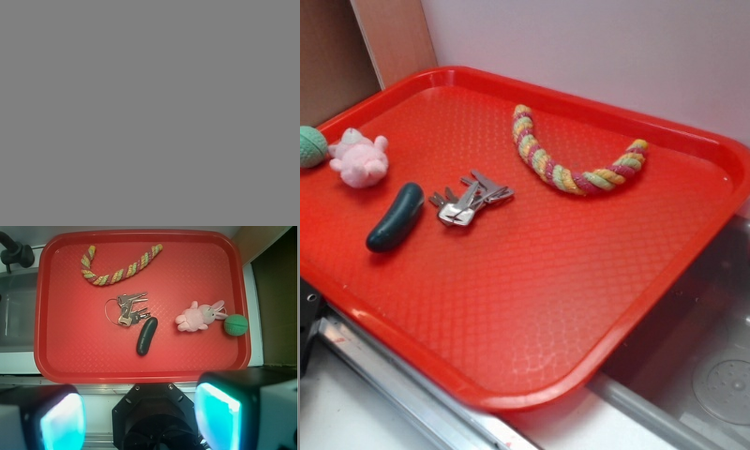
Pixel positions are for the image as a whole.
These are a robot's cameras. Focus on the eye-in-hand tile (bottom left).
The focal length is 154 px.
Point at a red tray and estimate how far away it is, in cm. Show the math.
Location: (139, 366)
Edges: (35, 307), (246, 305)
Size in the image = sqrt((246 - 35)^2 + (307 - 305)^2) = 211 px
Actual size: about 40.7 cm
Depth = focal length * actual size / size in the image = 154 * 40.7 / 211 = 29.7 cm
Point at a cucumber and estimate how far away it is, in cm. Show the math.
Location: (146, 335)
Edges: (139, 354), (153, 317)
Size in the image = sqrt((153 - 139)^2 + (354 - 317)^2) = 40 px
Actual size: about 7.1 cm
Depth = focal length * actual size / size in the image = 154 * 7.1 / 40 = 27.3 cm
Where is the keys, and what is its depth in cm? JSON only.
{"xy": [130, 310], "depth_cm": 28.5}
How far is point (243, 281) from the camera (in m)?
0.29
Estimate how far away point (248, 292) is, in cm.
30.1
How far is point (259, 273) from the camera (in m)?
0.29
